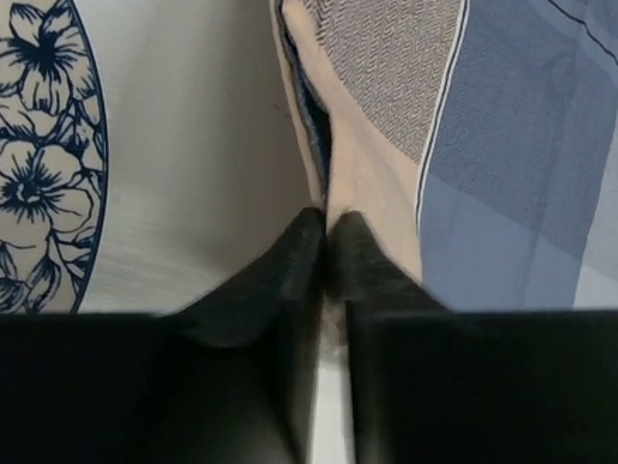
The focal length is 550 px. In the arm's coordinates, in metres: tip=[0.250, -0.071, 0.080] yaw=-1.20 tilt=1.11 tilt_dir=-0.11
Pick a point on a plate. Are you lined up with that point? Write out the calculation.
Plate: pixel (0, 98)
Going straight down, the gripper lands at: (207, 205)
Error right in the image ≈ -0.066 m
Error up in the image ≈ 0.033 m
Image right, in the arm's axes = (cos(yaw), sin(yaw)) = (cos(-1.20), sin(-1.20)) = (0.362, -0.932)
Image up, in the arm's axes = (-sin(yaw), cos(yaw)) = (0.932, 0.362)
Move = error right × image right + error up × image up = -0.066 × (0.362, -0.932) + 0.033 × (0.932, 0.362) = (0.007, 0.073) m
Target = tip + move = (0.250, -0.071) + (0.007, 0.073) = (0.257, 0.002) m
Length of the move = √(0.007² + 0.073²) = 0.073 m
Lined up (within 0.02 m)? 0.073 ≥ 0.02, so no
